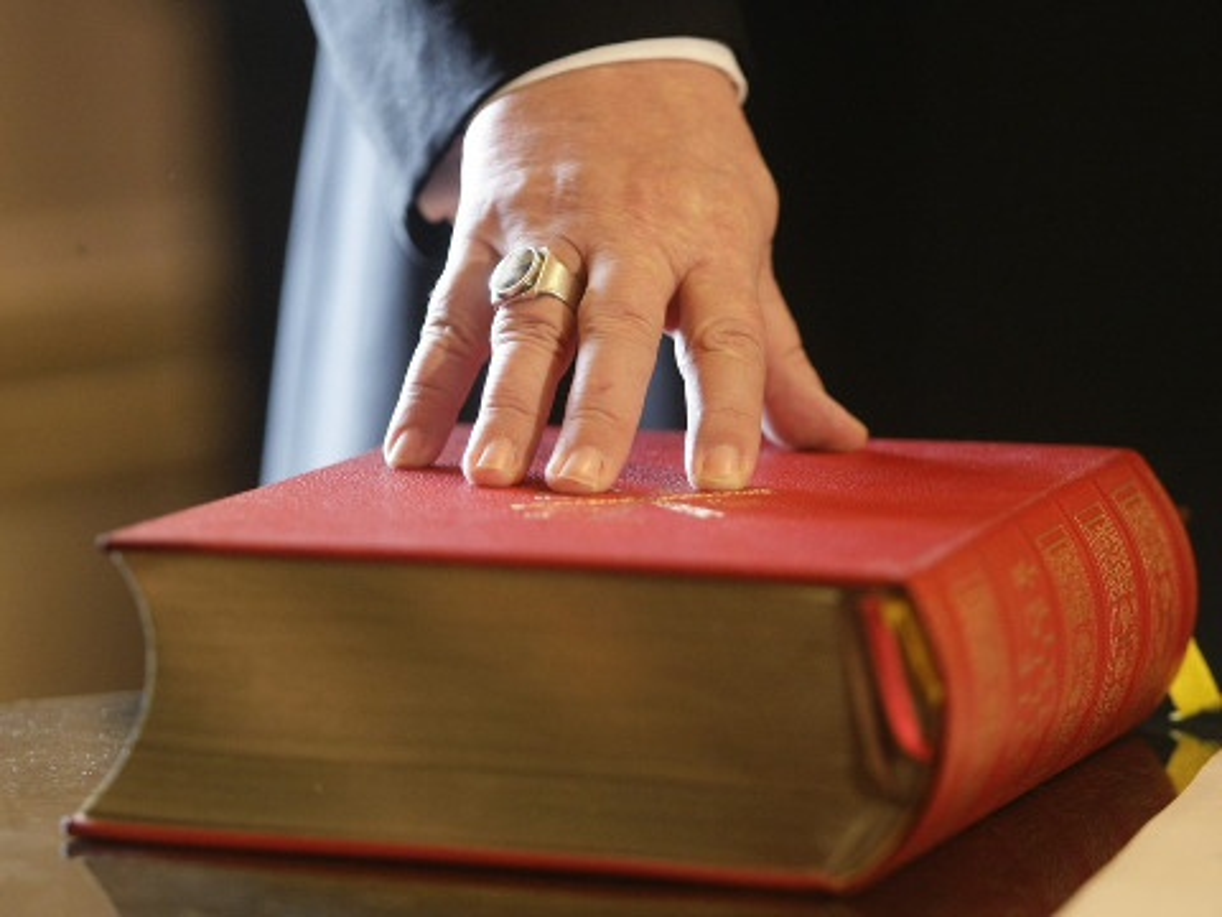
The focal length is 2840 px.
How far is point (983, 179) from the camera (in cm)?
102.3
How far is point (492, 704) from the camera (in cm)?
60.6
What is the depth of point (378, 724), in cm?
61.4
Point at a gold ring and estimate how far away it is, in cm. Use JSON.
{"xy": [533, 278], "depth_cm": 77.1}
